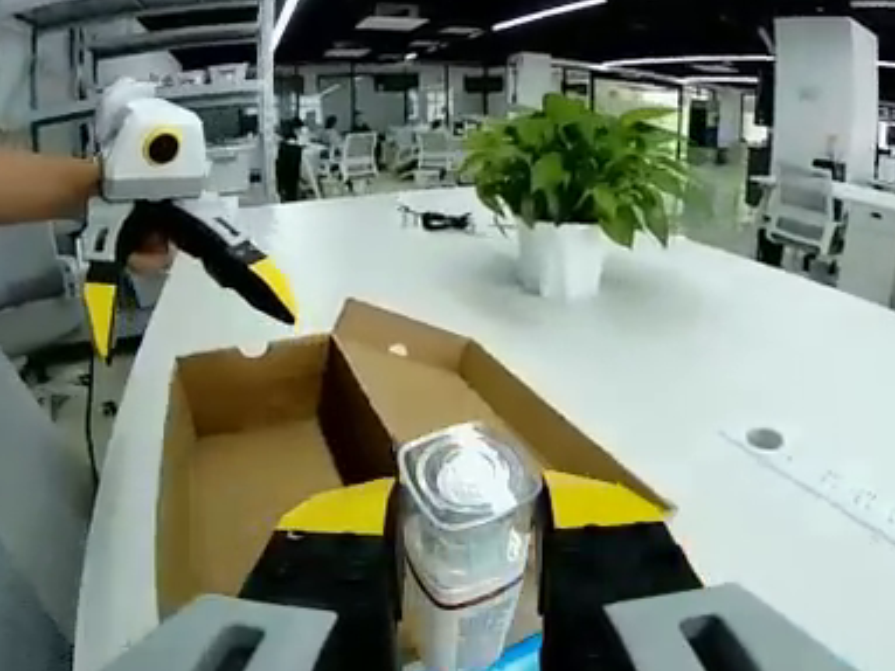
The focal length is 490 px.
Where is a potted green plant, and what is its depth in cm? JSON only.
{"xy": [585, 178], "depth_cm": 70.8}
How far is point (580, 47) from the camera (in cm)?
591.6
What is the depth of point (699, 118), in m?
5.811
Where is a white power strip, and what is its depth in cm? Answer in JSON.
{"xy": [772, 450], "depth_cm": 38.8}
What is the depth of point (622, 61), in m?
5.842
